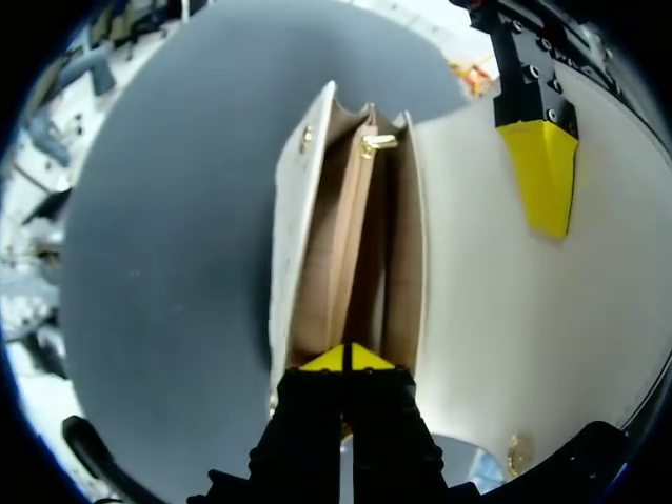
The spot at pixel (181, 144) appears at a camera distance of seventeen centimetres.
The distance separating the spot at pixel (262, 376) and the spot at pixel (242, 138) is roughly twenty-three centimetres.
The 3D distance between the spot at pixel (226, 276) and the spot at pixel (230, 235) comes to four centimetres.
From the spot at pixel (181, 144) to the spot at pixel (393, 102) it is thirty centimetres.
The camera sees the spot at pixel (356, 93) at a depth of twenty-six centimetres.
